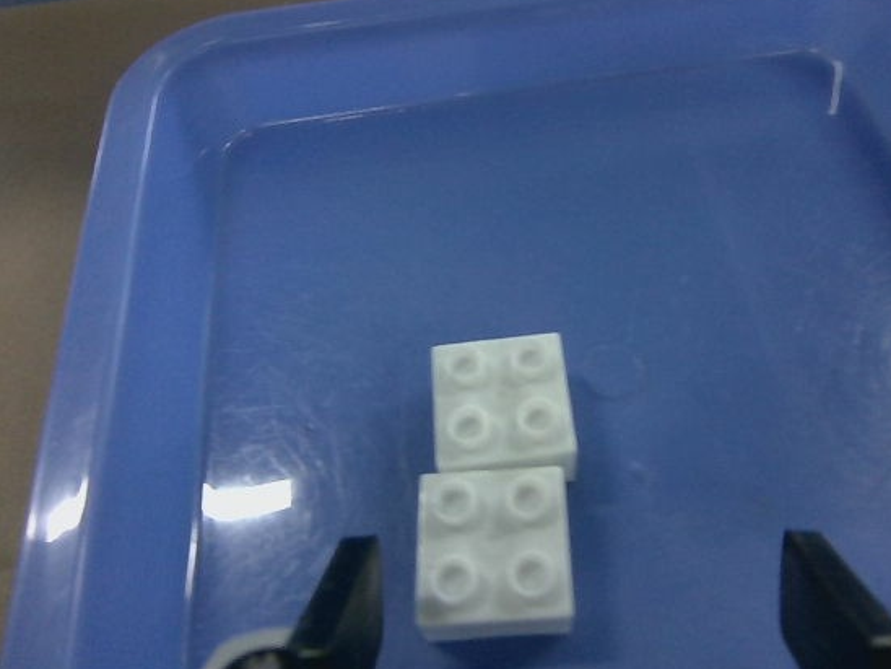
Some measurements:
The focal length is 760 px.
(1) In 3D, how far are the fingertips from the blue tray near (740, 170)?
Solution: It measures 141 millimeters.
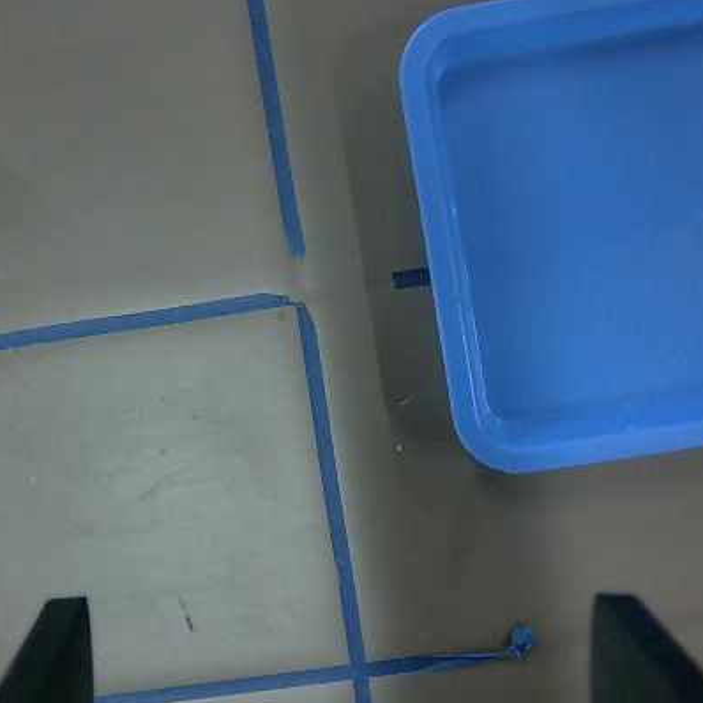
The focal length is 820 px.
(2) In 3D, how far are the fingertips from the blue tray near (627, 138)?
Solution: It measures 411 millimeters.
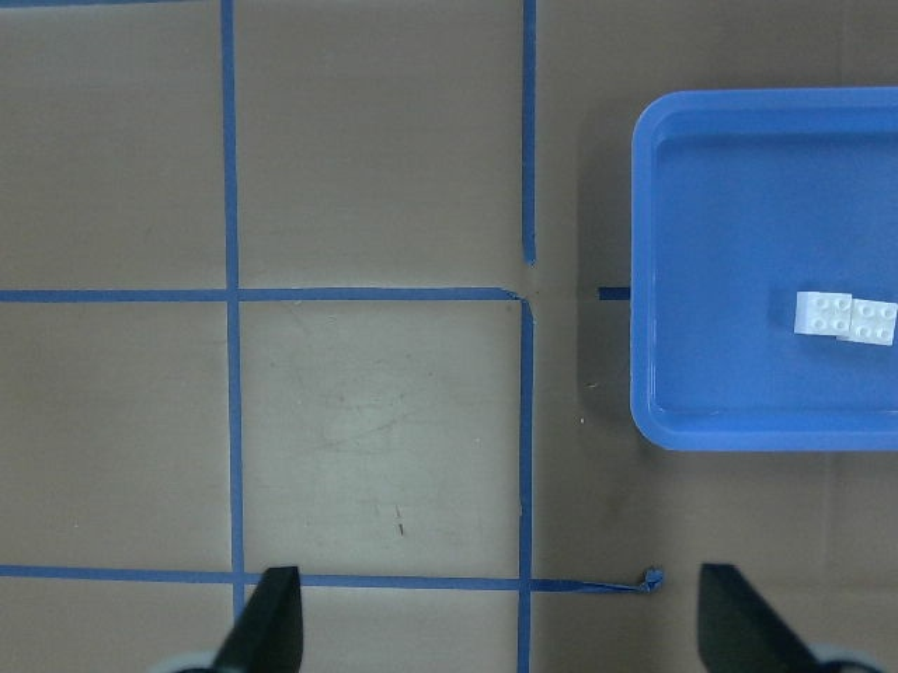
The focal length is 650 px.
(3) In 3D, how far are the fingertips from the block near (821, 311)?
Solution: It measures 430 millimeters.
